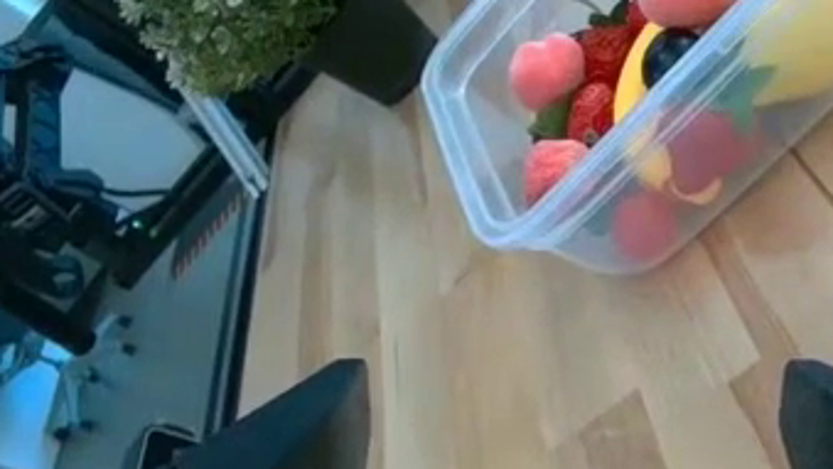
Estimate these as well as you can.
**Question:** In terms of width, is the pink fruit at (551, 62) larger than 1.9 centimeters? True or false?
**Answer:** True.

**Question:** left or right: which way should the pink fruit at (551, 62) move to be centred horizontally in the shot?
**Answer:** Left.

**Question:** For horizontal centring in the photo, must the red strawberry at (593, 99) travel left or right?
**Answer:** Left.

